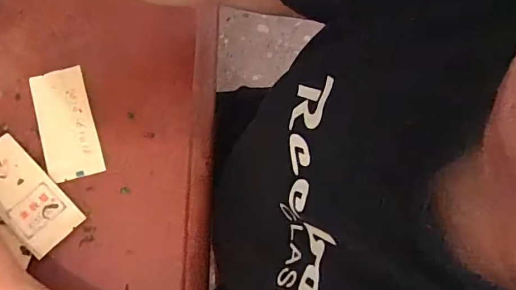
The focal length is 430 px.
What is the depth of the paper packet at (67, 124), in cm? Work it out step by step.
Opposite edges: (51, 71), (78, 178)
True size ~ 10.8 cm
Size in the image = sqrt((78 - 51)**2 + (178 - 71)**2) = 110 px
Depth = focal length * true size / size in the image = 430 * 10.8 / 110 = 42.2 cm
